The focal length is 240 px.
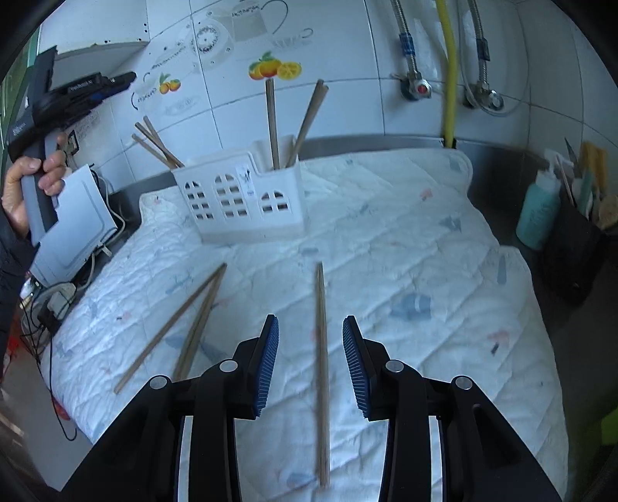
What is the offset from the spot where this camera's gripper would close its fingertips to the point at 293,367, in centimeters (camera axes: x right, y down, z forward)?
(-1.4, 5.6, 6.9)

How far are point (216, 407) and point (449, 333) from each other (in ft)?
0.686

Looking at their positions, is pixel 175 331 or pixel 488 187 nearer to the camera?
pixel 175 331

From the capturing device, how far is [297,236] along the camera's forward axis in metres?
0.355

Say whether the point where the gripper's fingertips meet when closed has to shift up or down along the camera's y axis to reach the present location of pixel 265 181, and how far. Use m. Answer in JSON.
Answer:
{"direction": "up", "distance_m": 0.146}

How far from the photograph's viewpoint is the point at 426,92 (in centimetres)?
25.1

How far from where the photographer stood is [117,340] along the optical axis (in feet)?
0.802

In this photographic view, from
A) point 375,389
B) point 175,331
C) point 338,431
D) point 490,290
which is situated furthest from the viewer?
point 175,331

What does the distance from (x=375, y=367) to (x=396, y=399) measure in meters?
0.018

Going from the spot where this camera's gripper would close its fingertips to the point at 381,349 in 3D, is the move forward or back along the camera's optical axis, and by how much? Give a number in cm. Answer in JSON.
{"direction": "back", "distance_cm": 4.1}

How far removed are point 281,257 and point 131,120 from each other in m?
0.559

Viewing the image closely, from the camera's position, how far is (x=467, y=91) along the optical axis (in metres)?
0.261

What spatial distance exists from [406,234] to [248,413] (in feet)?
1.028

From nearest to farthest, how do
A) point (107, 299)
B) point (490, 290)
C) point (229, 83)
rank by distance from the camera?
point (490, 290) → point (107, 299) → point (229, 83)

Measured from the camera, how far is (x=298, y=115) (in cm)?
38.1

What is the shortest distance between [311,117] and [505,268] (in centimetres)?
28.3

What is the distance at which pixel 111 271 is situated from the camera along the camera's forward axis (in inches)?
15.30

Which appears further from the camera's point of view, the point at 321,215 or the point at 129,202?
the point at 129,202

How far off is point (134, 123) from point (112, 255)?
0.352 metres

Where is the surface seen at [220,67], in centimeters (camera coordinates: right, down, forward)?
(-17.1, -38.0, 32.3)

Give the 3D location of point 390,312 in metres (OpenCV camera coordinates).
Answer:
(0.082, 0.050, 0.224)

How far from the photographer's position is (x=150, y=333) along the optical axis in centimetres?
24.9

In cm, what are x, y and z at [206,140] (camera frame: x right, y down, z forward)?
(-22.2, -26.7, 43.7)

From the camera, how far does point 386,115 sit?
1.147 ft

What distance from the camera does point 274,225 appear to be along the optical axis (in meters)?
0.347

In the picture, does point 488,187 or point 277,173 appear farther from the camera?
point 488,187

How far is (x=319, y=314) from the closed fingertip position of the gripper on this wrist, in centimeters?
11.2
